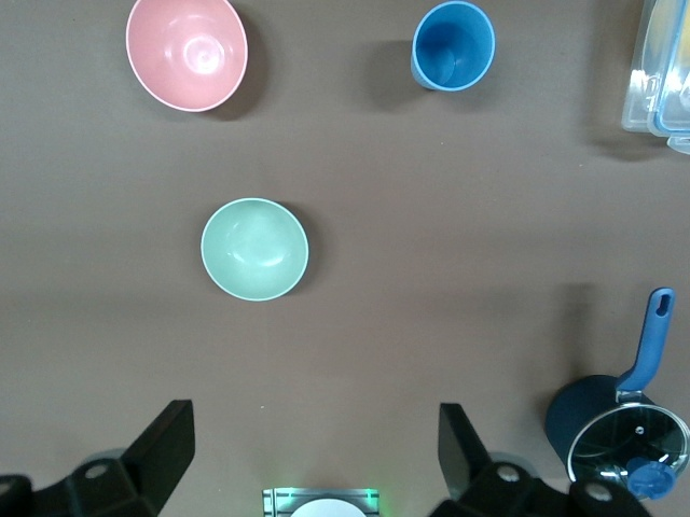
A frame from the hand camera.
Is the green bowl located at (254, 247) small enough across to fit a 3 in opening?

No

